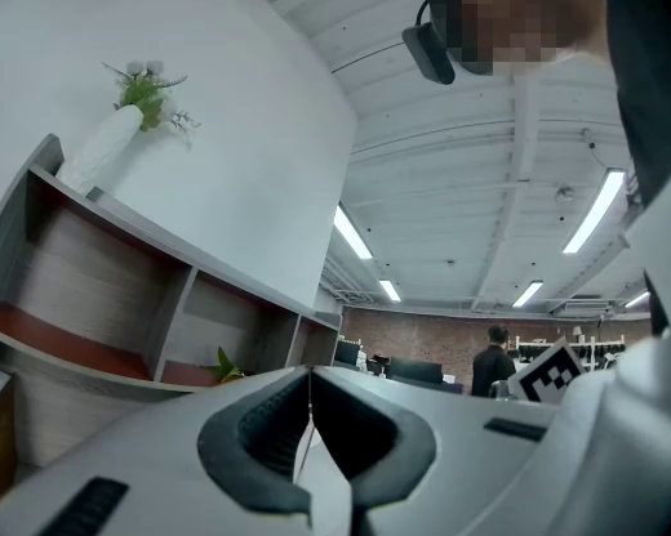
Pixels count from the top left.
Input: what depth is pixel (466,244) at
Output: Pixel (466,244) sits 99.5 inches from the camera.
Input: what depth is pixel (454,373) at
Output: Pixel (454,373) sits 152.1 inches from the camera.
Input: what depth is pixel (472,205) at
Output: Pixel (472,205) sits 75.5 inches from the camera.
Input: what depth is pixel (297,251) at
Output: Pixel (297,251) sits 27.9 inches from the camera.
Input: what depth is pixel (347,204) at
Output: Pixel (347,204) sits 94.4 inches from the camera.
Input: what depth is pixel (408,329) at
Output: Pixel (408,329) sits 189.8 inches from the camera.
